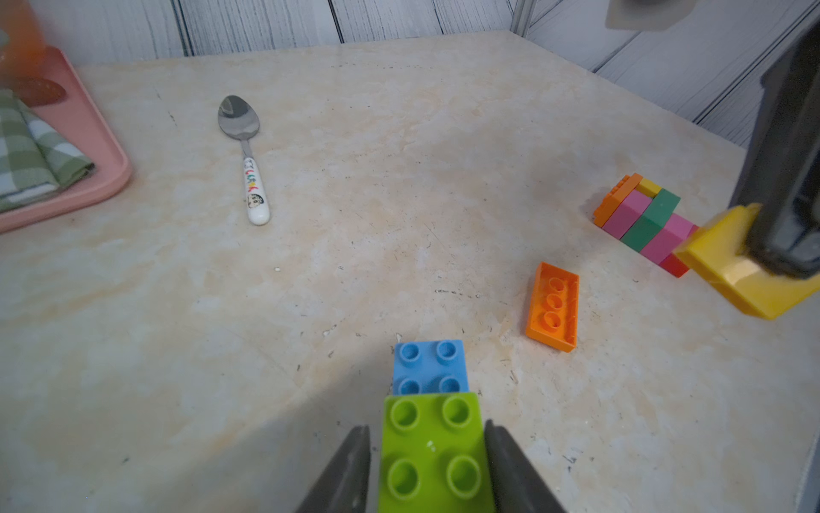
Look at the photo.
[request] how far left or right do the fingers have to go to be in line with the yellow lego brick at (x=716, y=241)
[meters]
[reply] right: 0.100 metres
[request] Looking at the wrist feed, should the fingers be moved up or down to point at the yellow lego brick at (x=716, y=241)?
[reply] up
[request] How far sideways must you move the gripper to be aligned with the blue brick at (x=428, y=364)? [meters]
[reply] right: 0.003 metres
[request] How far does the camera sit from the yellow lego brick at (x=716, y=241)? [meters]
[reply] 0.097 metres
[request] Which side of the fingers is the orange oblong plastic brick at (x=553, y=302) on, and how far over? [meters]
[reply] right: 0.100 metres
